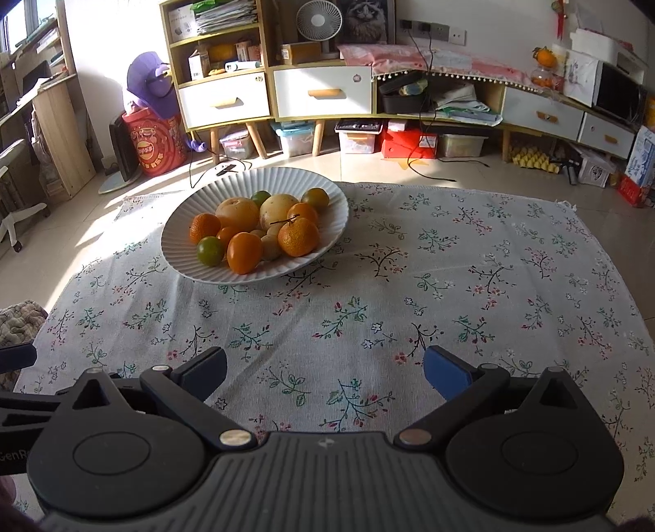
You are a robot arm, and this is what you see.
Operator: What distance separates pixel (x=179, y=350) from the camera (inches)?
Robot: 9.8 in.
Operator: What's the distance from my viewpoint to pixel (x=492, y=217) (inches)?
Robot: 14.1 in.
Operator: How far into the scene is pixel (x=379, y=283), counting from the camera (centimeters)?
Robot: 28.5 cm.
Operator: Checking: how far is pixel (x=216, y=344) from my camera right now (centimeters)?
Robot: 25.0 cm.
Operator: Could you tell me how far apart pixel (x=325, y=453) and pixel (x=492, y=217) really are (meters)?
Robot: 0.398 m.
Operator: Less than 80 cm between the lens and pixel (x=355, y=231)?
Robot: Yes.
